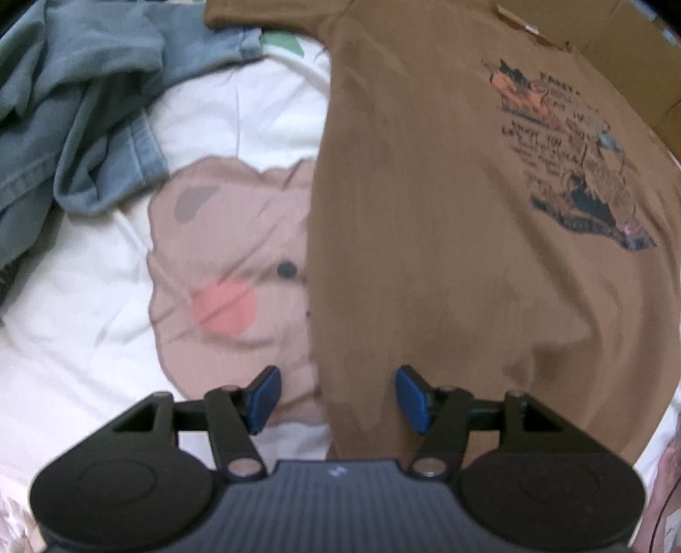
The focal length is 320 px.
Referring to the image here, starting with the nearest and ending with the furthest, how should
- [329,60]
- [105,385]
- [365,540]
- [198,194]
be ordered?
[365,540] < [105,385] < [198,194] < [329,60]

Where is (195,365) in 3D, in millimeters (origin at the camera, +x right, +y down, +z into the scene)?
(-75, 37, 151)

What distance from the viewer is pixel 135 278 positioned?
156mm

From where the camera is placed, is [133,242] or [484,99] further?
[484,99]

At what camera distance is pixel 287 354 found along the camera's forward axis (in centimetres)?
15.8

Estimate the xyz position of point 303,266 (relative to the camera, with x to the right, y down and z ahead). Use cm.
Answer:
(-1.9, -1.6, 17.0)

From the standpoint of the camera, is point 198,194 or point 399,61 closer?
point 198,194

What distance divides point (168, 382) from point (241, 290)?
0.065 meters

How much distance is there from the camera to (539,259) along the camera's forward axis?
19.0 centimetres

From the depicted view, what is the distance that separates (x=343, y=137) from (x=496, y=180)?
0.116 metres

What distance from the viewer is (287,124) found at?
0.190 metres

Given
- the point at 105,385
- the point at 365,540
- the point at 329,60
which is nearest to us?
the point at 365,540

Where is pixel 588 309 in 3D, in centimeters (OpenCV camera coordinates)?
(18.8, 1.0, 18.3)

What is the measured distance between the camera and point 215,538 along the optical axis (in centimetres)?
3.5

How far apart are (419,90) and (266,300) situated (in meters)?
0.208

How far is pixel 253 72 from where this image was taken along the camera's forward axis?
19.3 cm

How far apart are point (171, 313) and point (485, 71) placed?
1.146 ft

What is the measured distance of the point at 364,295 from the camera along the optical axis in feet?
0.550

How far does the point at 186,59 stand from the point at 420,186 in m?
0.222

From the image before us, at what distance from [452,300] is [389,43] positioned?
245 mm

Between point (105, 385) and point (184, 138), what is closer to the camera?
point (105, 385)

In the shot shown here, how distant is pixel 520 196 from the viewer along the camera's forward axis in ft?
0.661

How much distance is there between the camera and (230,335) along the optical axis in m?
0.157
